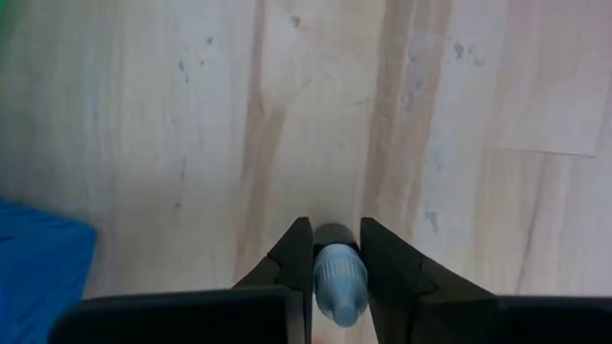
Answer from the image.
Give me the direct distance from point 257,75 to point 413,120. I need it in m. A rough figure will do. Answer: About 0.06 m
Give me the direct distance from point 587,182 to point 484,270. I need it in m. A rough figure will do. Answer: About 0.06 m
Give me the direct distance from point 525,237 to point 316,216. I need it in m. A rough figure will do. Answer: About 0.09 m
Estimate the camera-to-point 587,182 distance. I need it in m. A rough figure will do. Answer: About 0.13 m
